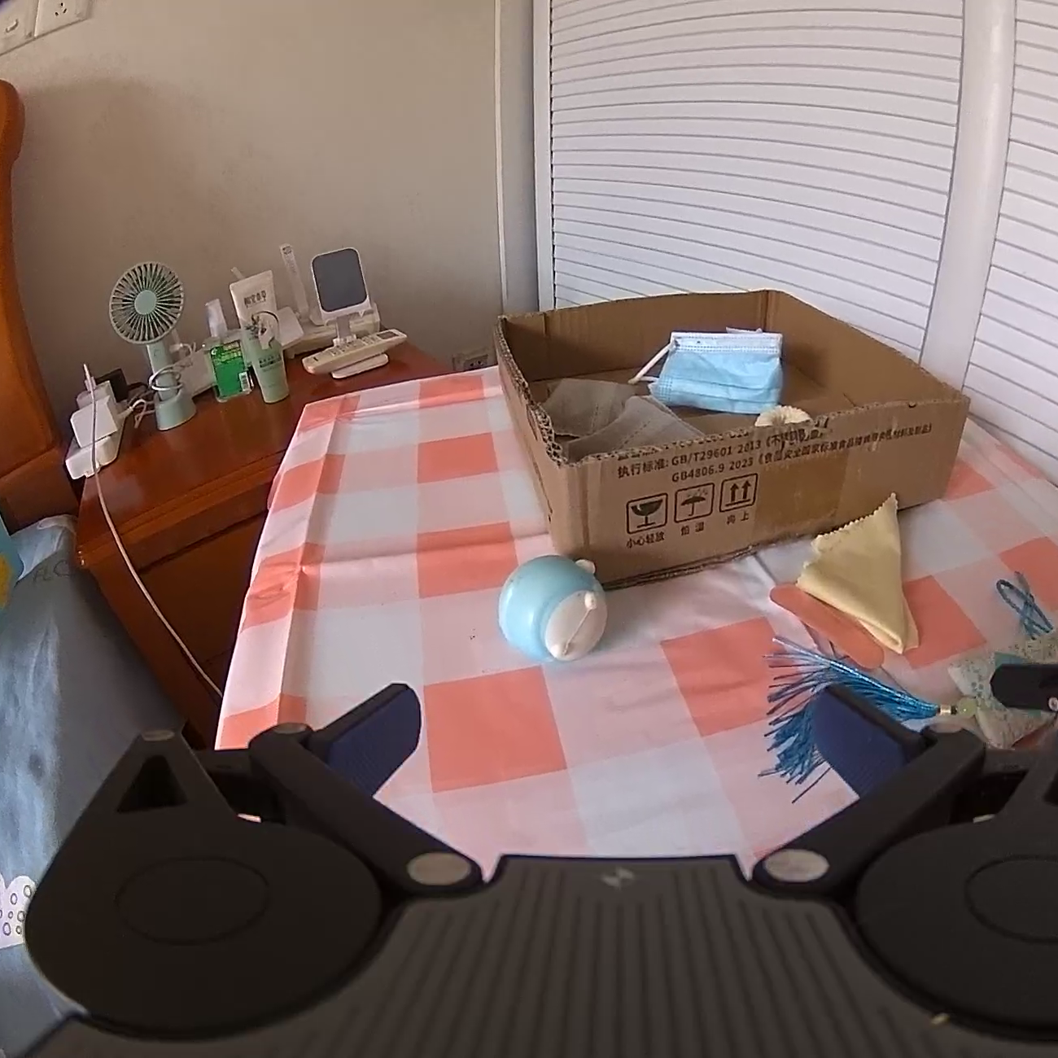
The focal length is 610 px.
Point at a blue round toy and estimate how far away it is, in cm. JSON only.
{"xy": [553, 601], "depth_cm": 24.5}
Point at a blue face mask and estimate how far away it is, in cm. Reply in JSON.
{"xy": [716, 373], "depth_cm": 41.2}
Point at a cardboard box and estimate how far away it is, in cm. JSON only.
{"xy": [689, 504], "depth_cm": 28.9}
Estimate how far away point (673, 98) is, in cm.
64.4
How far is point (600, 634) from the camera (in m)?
0.26
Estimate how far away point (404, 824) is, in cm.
6.8
